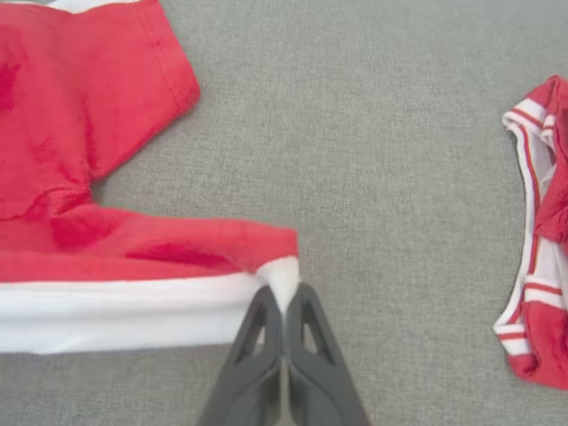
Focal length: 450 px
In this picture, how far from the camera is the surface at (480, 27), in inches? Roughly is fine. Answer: 14 inches
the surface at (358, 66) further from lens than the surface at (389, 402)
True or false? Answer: true
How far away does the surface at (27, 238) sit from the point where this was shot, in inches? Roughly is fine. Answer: 9 inches
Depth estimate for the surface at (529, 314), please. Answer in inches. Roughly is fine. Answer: 8 inches
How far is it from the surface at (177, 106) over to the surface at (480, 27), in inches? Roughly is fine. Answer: 9 inches
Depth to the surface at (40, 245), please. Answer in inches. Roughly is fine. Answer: 9 inches
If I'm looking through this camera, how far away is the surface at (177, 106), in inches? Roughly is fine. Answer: 11 inches
